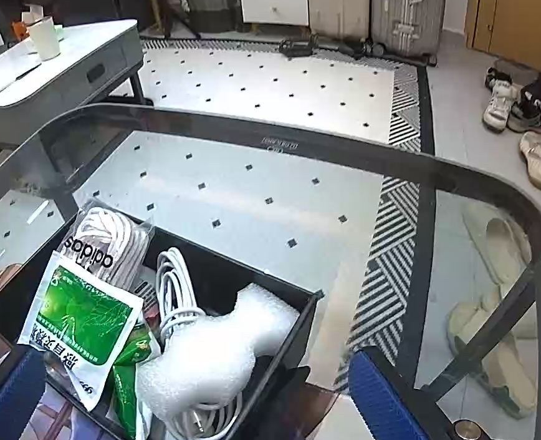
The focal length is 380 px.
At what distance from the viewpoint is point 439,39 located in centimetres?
152.5

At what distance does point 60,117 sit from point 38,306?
40.7 cm

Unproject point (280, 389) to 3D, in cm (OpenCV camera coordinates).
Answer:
(0.8, 9.0, 19.1)

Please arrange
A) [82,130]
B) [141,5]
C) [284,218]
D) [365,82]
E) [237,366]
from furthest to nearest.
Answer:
1. [141,5]
2. [365,82]
3. [284,218]
4. [82,130]
5. [237,366]

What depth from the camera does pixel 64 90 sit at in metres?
0.896

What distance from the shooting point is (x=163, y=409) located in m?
0.152

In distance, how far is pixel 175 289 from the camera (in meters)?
0.212

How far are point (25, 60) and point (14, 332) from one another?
1.167 metres

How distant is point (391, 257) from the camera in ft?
2.763

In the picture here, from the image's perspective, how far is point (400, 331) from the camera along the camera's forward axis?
0.714 m

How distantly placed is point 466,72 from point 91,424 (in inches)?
78.49

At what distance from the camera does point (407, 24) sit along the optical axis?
1.517m

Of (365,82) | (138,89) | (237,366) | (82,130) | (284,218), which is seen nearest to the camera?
(237,366)

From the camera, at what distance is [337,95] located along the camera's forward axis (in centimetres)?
138.0

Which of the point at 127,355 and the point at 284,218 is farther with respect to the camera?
the point at 284,218

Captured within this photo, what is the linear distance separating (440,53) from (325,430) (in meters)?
2.058

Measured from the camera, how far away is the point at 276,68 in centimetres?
155.7

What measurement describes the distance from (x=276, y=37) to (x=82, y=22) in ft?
4.016

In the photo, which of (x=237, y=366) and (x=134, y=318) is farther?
(x=134, y=318)

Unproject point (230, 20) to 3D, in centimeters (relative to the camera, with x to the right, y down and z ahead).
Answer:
(-17.2, -108.7, 187.7)

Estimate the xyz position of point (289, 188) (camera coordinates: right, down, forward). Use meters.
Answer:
(0.051, -0.083, 1.002)

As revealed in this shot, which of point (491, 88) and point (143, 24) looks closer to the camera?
point (491, 88)

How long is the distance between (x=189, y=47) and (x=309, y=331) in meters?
1.894
